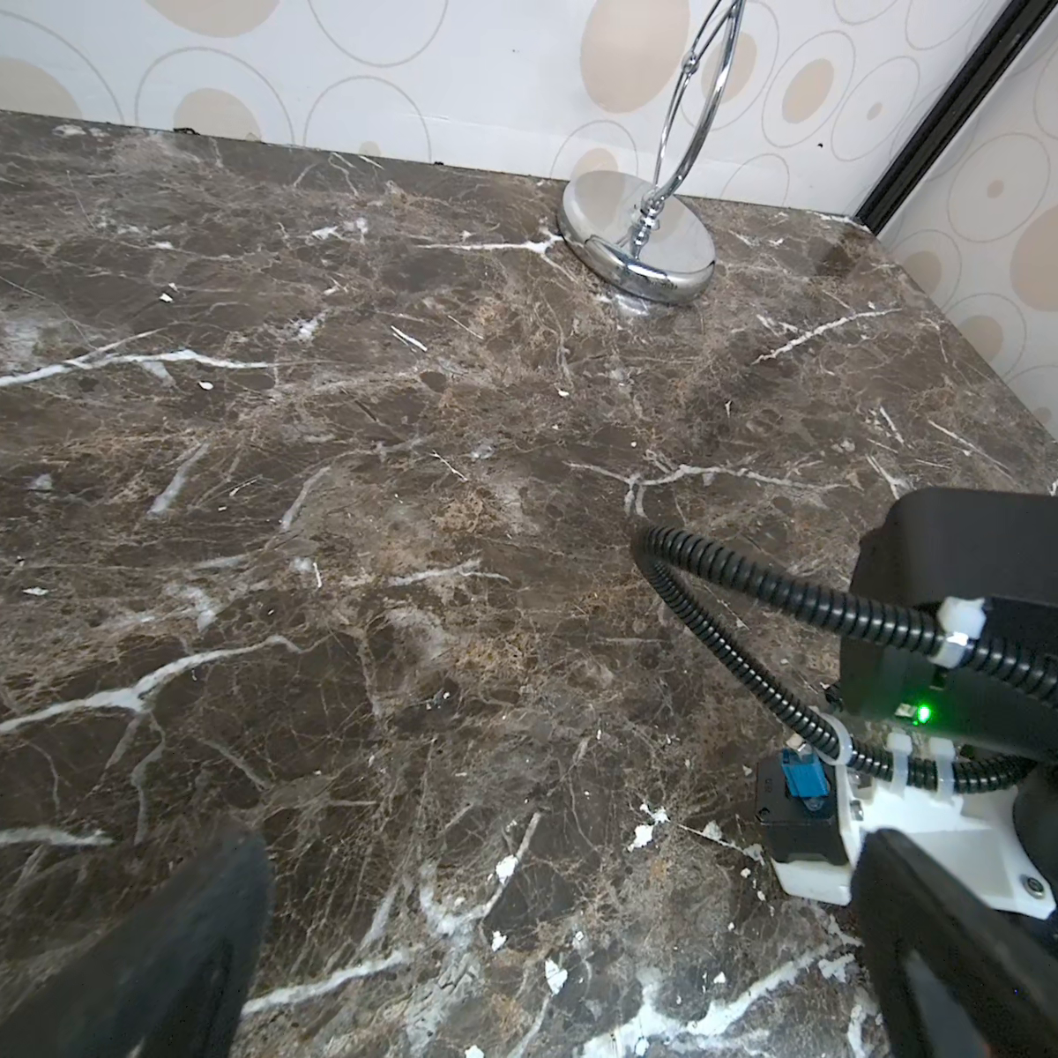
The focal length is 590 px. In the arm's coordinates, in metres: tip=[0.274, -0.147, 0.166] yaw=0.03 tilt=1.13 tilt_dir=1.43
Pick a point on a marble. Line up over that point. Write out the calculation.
Marble: at (203, 443)
Where the gripper would land: (413, 939)
Gap right in the picture ≈ -0.128 m
Gap up in the picture ≈ 0.189 m
Picture right, in the arm's axes = (cos(yaw), sin(yaw)) = (cos(0.03), sin(0.03)) = (1.000, 0.030)
Picture up, in the arm's axes = (-sin(yaw), cos(yaw)) = (-0.030, 1.000)
Move = gap right × picture right + gap up × picture up = -0.128 × (1.000, 0.030) + 0.189 × (-0.030, 1.000) = (-0.134, 0.185) m
Target = tip + move = (0.274, -0.147) + (-0.134, 0.185) = (0.140, 0.038) m
Length of the move = √((-0.134)² + 0.185²) = 0.228 m
Lined up to begin with (within 0.02 m)? 0.228 ≥ 0.02, so no
